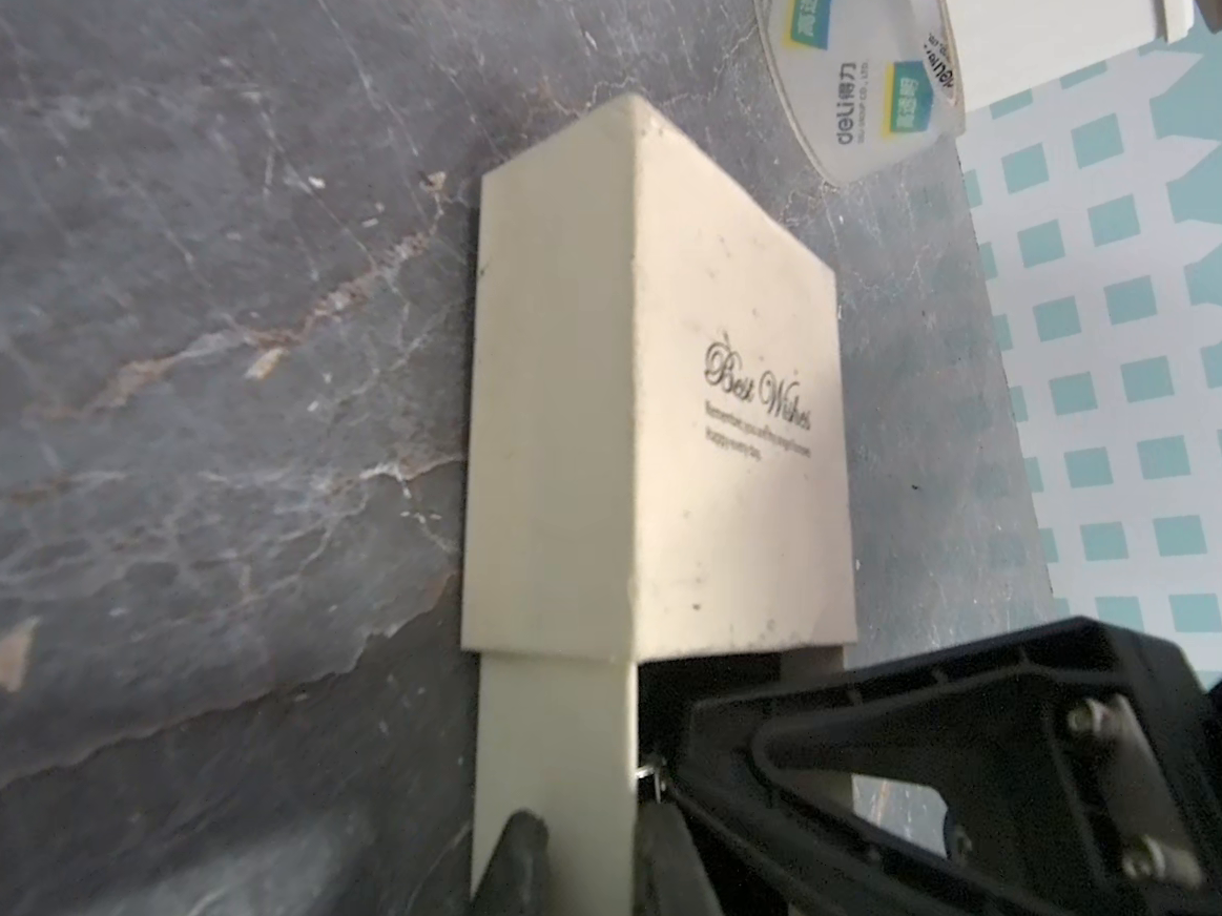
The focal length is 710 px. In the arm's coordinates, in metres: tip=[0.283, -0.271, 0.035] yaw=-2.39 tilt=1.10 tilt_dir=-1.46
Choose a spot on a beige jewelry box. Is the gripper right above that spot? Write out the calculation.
Beige jewelry box: at (725, 366)
Going straight down, the gripper lands at: (586, 852)
Error right in the picture ≈ 0.021 m
Error up in the picture ≈ 0.071 m
Picture right, in the arm's axes = (cos(yaw), sin(yaw)) = (cos(-2.39), sin(-2.39)) = (-0.731, -0.683)
Picture up, in the arm's axes = (-sin(yaw), cos(yaw)) = (0.683, -0.731)
Move = error right × picture right + error up × picture up = 0.021 × (-0.731, -0.683) + 0.071 × (0.683, -0.731) = (0.033, -0.066) m
Goal = tip + move = (0.283, -0.271) + (0.033, -0.066) = (0.316, -0.337) m
Distance to move = √(0.033² + (-0.066)²) = 0.074 m
Lined up (within 0.02 m)? 0.074 ≥ 0.02, so no
